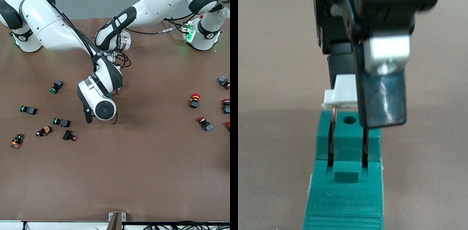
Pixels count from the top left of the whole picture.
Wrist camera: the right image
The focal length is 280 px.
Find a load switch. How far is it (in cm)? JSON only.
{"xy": [342, 211], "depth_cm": 15.0}
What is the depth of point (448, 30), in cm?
42.9
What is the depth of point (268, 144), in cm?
23.7
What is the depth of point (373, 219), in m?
0.147
